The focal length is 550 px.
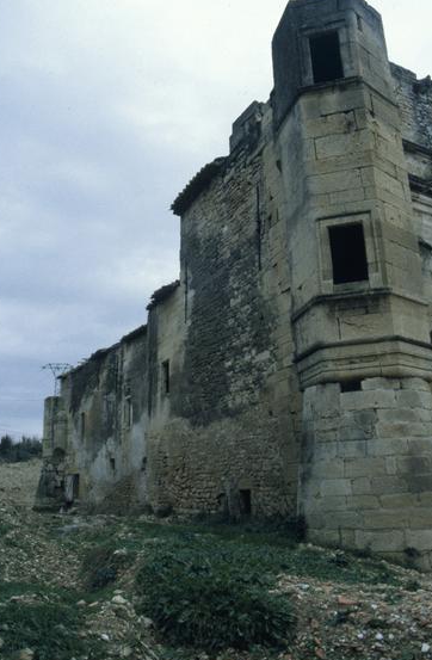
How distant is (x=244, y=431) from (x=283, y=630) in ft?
21.3

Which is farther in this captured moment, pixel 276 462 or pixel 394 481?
pixel 276 462

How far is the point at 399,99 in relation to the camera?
11077mm

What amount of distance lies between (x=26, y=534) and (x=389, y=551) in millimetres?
5753

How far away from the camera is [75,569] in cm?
749

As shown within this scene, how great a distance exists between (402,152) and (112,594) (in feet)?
26.1

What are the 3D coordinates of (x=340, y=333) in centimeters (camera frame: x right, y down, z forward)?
(178, 5, 785)

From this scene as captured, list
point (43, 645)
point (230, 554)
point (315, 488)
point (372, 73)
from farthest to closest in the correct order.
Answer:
point (372, 73) > point (315, 488) > point (230, 554) > point (43, 645)

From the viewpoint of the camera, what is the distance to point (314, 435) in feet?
25.3

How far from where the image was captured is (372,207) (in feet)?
27.3

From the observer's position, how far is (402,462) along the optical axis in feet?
23.4

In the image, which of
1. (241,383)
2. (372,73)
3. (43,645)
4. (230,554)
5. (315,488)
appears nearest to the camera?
(43,645)

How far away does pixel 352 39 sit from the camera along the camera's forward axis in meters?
9.21

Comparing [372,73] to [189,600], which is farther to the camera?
[372,73]

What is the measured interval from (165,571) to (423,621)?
7.68ft

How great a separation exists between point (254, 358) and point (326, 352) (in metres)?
2.96

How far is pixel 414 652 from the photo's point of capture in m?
3.76

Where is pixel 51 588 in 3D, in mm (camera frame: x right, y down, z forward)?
(-1781, 2812, 5966)

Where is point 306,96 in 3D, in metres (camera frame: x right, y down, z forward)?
(1.50, -3.89, 9.13)

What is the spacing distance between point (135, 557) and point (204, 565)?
4.53 ft

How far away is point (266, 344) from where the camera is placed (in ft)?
33.9

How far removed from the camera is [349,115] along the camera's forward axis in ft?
29.0

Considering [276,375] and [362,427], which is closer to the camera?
[362,427]
